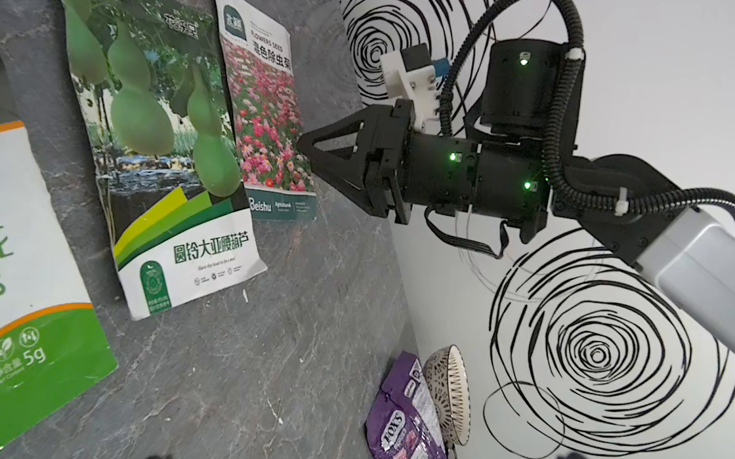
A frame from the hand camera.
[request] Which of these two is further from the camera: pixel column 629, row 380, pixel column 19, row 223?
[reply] pixel column 629, row 380
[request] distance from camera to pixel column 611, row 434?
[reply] ~647 mm
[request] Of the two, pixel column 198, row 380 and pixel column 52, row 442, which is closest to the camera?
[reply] pixel column 52, row 442
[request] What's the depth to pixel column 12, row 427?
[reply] ~164 mm
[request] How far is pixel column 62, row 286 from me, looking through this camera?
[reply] ~188 mm
